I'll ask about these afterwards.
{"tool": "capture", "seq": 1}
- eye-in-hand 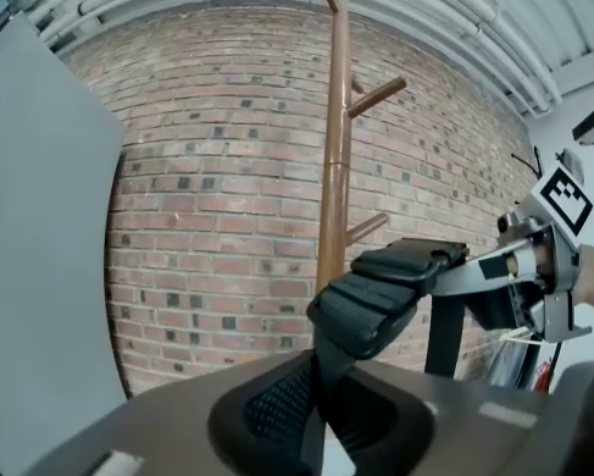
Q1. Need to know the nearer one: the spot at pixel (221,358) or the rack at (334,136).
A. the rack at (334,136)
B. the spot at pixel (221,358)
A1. A

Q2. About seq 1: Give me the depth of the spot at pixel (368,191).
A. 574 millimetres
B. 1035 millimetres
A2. A

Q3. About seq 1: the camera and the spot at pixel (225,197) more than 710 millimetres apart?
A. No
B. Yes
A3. A

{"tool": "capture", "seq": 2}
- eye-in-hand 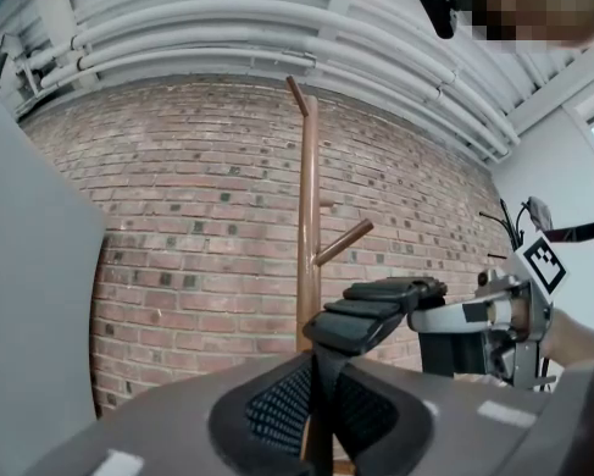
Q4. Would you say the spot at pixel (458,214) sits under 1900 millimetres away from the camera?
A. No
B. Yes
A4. B

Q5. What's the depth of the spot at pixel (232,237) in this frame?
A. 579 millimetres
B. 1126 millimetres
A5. A

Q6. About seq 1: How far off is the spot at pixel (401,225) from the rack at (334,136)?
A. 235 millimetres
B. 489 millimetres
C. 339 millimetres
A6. B

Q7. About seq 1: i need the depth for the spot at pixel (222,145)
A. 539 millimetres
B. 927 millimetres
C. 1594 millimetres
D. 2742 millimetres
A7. A

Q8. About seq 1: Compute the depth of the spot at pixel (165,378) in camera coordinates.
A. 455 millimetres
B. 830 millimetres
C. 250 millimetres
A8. A

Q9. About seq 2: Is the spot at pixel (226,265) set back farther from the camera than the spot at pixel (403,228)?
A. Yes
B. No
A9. B

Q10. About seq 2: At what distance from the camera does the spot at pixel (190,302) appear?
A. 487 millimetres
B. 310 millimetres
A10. A

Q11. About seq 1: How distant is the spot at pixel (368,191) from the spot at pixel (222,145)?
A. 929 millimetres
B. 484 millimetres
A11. B

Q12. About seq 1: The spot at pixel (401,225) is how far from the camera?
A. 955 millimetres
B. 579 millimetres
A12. B

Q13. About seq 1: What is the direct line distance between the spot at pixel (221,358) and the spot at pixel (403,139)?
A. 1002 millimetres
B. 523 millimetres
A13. A

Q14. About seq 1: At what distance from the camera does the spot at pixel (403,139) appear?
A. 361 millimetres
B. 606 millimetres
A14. B

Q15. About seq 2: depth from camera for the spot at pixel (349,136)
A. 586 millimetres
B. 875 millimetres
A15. B

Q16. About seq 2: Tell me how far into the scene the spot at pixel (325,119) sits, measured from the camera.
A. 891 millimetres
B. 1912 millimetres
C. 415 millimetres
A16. A

